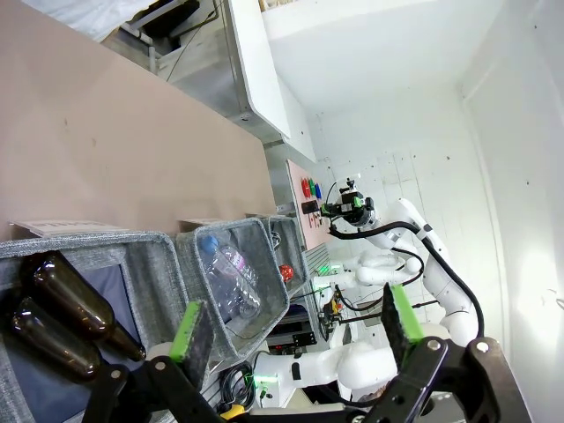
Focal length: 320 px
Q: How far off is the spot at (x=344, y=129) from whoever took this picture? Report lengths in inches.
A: 145.3in or so.
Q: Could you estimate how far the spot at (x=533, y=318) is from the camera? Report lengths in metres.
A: I'd say 2.497m.
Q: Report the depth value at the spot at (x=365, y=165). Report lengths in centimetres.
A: Depth: 365.3cm.
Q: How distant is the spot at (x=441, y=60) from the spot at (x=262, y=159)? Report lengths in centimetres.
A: Somewhere around 259.8cm.
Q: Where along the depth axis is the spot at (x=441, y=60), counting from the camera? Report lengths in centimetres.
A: Somewhere near 263.1cm.
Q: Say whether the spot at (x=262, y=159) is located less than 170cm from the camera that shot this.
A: yes
